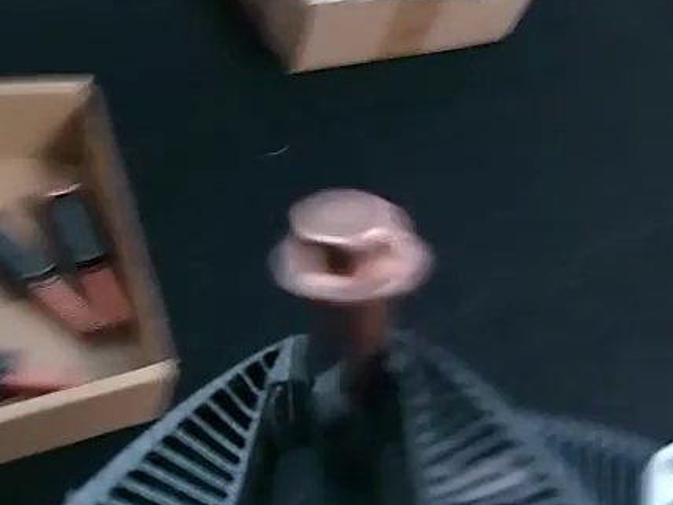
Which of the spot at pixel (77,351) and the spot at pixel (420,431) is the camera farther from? The farther one is the spot at pixel (77,351).
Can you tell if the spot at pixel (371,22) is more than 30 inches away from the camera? No
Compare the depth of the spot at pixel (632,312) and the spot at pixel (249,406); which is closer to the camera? The spot at pixel (249,406), by the look of it.
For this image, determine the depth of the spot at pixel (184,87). The depth is 14.6 inches.
